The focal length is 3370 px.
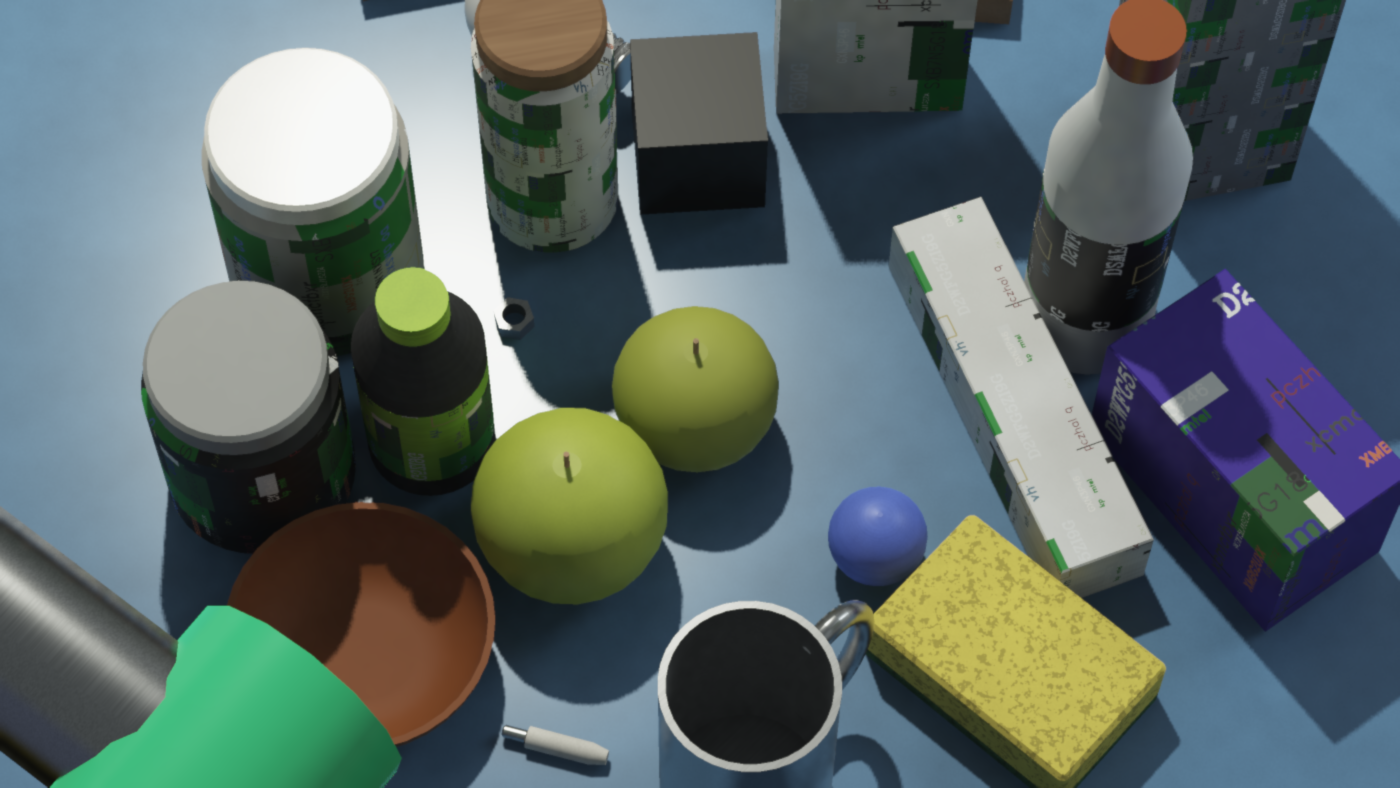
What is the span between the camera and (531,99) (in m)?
1.422

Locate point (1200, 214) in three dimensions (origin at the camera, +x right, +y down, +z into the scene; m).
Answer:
(0.230, -0.082, 1.550)

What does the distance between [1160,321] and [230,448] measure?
395 mm

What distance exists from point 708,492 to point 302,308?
0.667 feet

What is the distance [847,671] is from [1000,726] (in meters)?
0.067

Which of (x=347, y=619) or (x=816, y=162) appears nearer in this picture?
(x=347, y=619)

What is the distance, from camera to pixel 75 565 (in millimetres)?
1084

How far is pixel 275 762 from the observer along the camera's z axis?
1043mm

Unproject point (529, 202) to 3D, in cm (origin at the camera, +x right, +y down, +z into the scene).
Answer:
(-7.6, -8.5, 149.5)

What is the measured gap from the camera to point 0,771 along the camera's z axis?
142.0 centimetres

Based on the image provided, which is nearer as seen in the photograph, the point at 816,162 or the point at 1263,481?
the point at 1263,481

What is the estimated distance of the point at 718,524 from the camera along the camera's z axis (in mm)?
1475

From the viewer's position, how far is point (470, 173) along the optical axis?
155.9cm

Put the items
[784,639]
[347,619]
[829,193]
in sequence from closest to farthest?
[784,639] < [347,619] < [829,193]

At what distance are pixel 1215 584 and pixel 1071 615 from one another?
8.0 cm

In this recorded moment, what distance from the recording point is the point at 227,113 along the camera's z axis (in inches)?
55.96

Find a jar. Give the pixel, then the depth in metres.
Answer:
[312, 183], 1.405 metres

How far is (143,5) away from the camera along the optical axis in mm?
1601
